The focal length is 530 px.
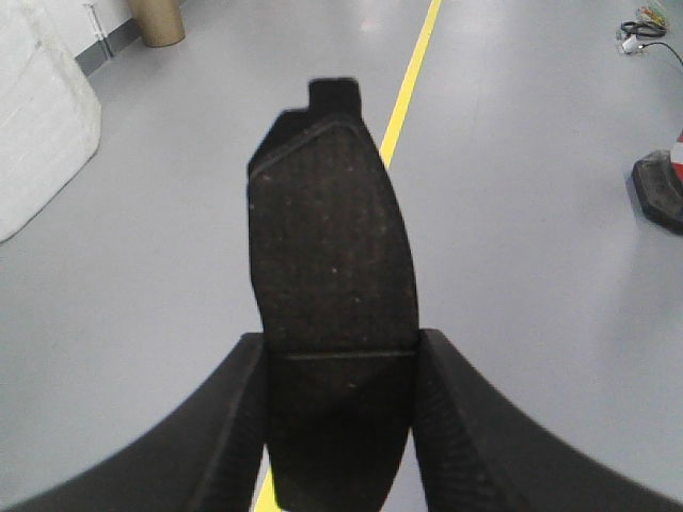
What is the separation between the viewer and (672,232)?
1.558 metres

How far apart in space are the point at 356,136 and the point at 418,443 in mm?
69

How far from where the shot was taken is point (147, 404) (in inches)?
49.90

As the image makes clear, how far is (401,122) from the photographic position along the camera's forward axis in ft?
7.050

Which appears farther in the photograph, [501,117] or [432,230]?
[501,117]

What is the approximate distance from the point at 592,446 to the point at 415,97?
5.241ft

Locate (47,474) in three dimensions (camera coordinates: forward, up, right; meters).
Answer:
(1.164, -0.518, -0.645)

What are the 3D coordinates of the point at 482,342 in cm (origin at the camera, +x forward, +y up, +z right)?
(132.3, -26.1, 35.5)

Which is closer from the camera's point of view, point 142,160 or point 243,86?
point 142,160

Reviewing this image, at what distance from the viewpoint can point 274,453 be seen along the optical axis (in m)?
0.128

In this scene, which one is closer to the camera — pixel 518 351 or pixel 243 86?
pixel 518 351

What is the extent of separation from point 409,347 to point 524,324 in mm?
1329

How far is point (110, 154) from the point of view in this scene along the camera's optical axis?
219.1cm

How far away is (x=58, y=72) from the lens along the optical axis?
6.536 ft

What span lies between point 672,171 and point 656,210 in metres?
0.161

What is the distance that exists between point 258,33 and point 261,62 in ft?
1.344

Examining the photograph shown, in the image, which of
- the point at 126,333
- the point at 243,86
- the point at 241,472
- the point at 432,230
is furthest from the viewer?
the point at 243,86

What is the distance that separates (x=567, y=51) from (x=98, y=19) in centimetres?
240.3

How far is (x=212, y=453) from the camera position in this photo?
77mm

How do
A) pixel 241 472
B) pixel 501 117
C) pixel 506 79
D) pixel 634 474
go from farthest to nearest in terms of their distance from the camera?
1. pixel 506 79
2. pixel 501 117
3. pixel 634 474
4. pixel 241 472

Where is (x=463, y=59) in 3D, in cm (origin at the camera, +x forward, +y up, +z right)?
(252.6, 85.9, 58.4)

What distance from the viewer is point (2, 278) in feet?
5.480

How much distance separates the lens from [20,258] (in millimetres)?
1739
